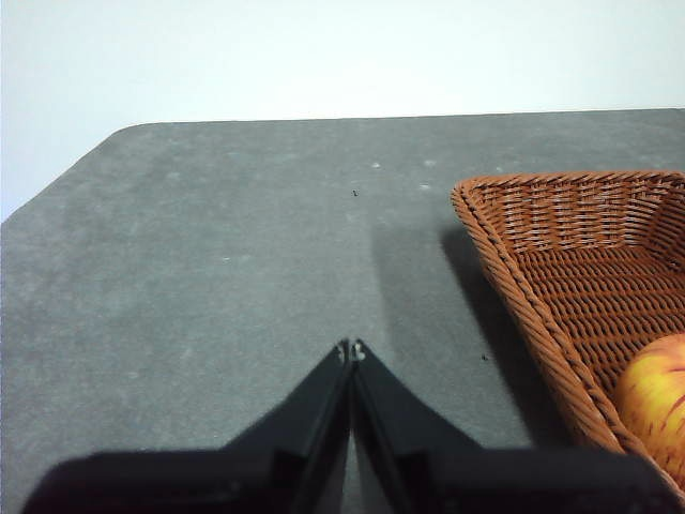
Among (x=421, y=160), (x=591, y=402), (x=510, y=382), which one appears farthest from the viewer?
(x=421, y=160)

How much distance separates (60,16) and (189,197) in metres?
0.361

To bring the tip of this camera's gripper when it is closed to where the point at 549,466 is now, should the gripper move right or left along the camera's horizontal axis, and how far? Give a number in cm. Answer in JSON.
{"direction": "right", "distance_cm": 2.1}

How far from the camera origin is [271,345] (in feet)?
1.028

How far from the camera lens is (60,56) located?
2.190ft

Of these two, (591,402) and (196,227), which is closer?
(591,402)

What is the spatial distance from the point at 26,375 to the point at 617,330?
0.362m

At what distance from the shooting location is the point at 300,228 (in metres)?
0.448

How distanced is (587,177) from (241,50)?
50.3cm

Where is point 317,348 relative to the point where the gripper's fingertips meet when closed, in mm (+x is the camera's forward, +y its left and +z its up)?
(187, 22, -28)

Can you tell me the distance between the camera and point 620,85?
0.739 meters

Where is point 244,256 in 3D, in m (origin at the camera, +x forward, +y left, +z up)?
(0.406, 0.089, 0.001)

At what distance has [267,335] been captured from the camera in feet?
1.055

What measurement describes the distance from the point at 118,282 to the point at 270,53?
1.444ft

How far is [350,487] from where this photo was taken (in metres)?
0.229

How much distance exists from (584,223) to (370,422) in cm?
35.5

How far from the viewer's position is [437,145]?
63.6cm

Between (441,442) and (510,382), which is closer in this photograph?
(441,442)

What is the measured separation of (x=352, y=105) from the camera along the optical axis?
731mm

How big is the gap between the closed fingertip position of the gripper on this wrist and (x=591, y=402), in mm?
120

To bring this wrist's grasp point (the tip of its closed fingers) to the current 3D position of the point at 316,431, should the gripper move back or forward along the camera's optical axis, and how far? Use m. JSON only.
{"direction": "back", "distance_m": 0.039}

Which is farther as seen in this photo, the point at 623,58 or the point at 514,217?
the point at 623,58

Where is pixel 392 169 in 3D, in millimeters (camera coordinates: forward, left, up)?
(565, -48, 103)

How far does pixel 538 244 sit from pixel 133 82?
599mm

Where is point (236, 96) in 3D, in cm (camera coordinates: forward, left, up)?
(71.4, 16.8, 23.6)

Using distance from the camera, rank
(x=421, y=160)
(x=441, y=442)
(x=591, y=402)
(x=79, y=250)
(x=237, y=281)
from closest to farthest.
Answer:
(x=441, y=442) < (x=591, y=402) < (x=237, y=281) < (x=79, y=250) < (x=421, y=160)

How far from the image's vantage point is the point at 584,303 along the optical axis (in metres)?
0.329
